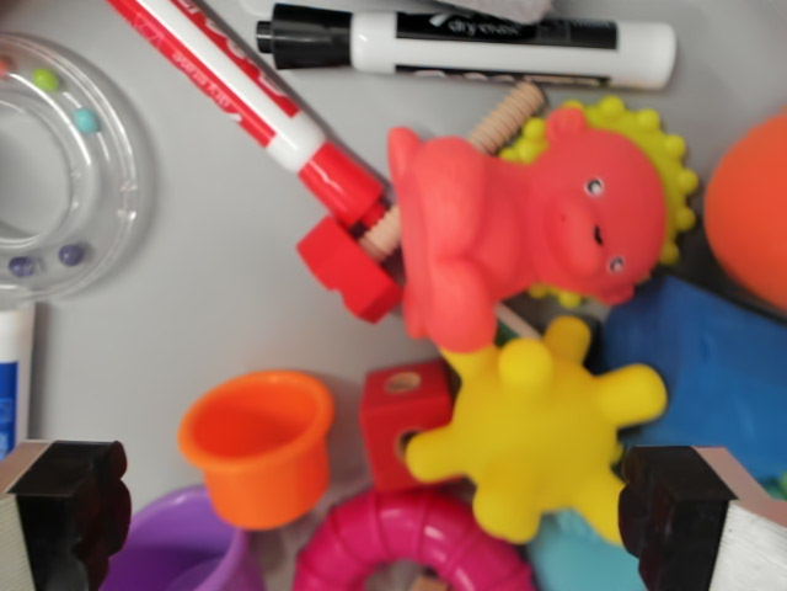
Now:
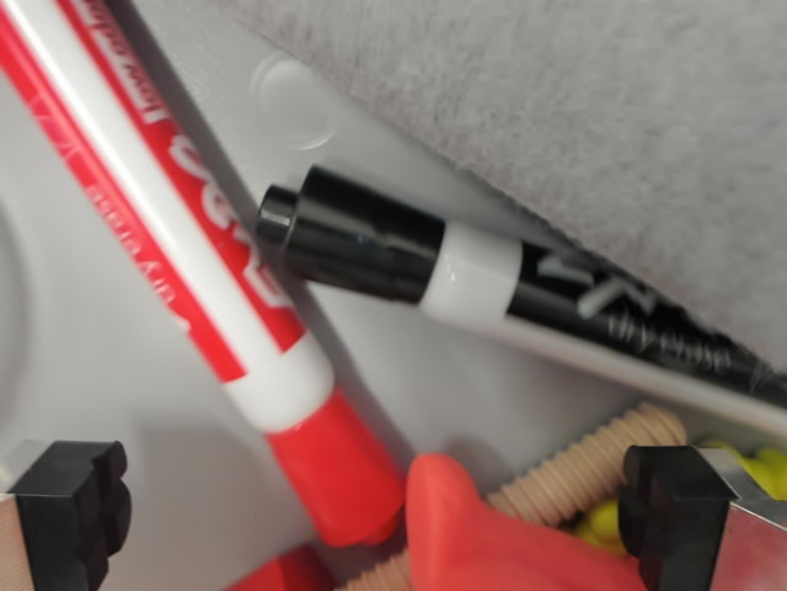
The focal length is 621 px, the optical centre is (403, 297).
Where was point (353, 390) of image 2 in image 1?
[339, 145]
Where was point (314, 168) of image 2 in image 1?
[276, 4]
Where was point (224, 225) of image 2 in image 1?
[242, 57]
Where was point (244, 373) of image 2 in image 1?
[273, 135]
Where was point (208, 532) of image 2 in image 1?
[289, 262]
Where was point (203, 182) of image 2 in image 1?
[225, 38]
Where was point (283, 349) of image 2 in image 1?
[290, 115]
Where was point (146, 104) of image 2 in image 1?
[188, 5]
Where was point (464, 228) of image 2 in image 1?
[363, 14]
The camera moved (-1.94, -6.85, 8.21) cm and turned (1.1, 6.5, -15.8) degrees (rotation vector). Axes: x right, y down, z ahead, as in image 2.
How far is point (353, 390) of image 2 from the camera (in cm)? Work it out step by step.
Same point in image 1: (339, 145)
Lens distortion: small
Corrected for the turn = (339, 145) rotated by (-1.1, -6.5, 15.8) degrees = (311, 134)
Disparity in y = 134 - 390 = -256 px
Pixels from centre = 134 - 297 = -163 px
Depth = (focal length * move down - pixels from centre * move ahead) / disparity = (621 * (-6.85) - (-163) * 8.21) / (-256) = (-4253.85 - (-1338.23)) / (-256) = -2915.62 / (-256) = 11.4 cm
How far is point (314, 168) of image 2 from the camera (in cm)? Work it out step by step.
Same point in image 1: (276, 4)
Lens distortion: small
Corrected for the turn = (276, 4) rotated by (-1.1, -6.5, 15.8) degrees = (288, -21)
Disparity in y = -21 - 168 = -189 px
Pixels from centre = -21 - 297 = -318 px
Depth = (focal length * move down - pixels from centre * move ahead) / disparity = (621 * (-6.85) - (-318) * 8.21) / (-189) = (-4253.85 - (-2610.78)) / (-189) = -1643.07 / (-189) = 8.7 cm
